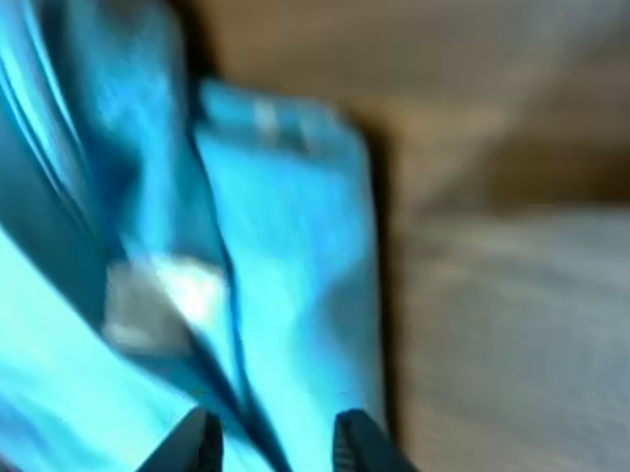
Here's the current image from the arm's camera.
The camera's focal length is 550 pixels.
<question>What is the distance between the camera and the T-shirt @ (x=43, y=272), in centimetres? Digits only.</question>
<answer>14.3</answer>
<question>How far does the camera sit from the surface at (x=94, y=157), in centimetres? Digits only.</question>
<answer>13.0</answer>
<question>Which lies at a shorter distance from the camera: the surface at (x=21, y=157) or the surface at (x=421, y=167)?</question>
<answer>surface at (x=421, y=167)</answer>
